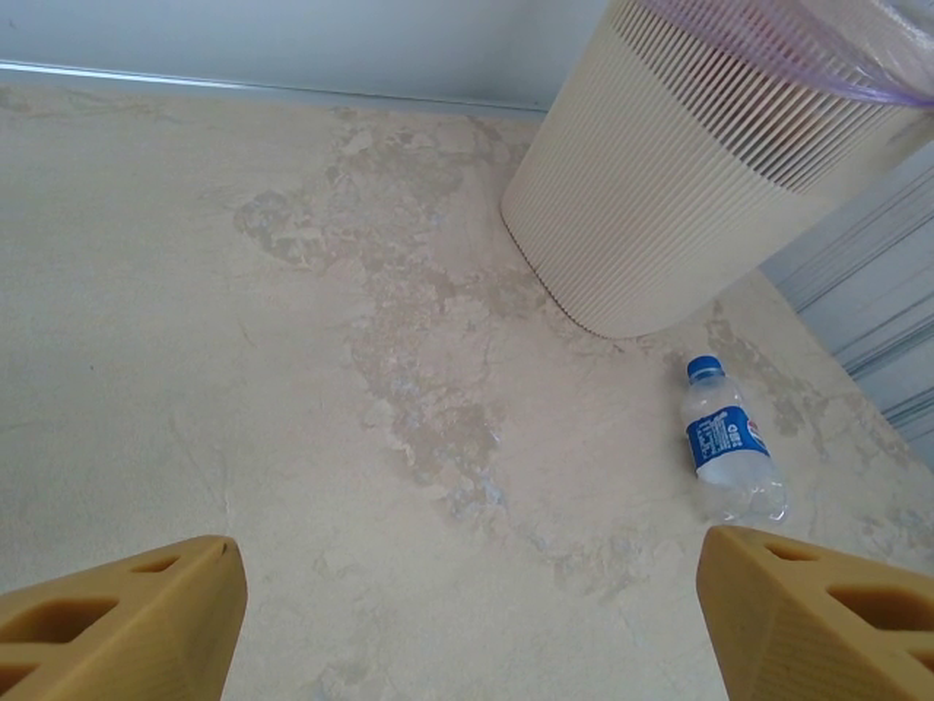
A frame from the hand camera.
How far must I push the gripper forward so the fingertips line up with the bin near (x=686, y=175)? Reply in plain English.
For the fingertips to be even with the bin near (x=686, y=175), the arm must advance 339 millimetres.
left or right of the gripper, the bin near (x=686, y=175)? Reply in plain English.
To grasp the bin near (x=686, y=175), the jaws have to slide right.
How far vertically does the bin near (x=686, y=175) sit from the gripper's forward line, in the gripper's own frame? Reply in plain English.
Looking through the wrist camera, the vertical separation between the gripper's forward line and the bin near (x=686, y=175) is 6 millimetres up.
